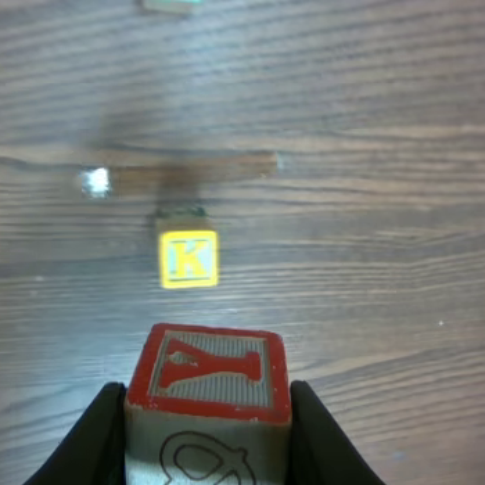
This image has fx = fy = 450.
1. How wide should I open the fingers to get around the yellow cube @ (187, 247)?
3 cm.
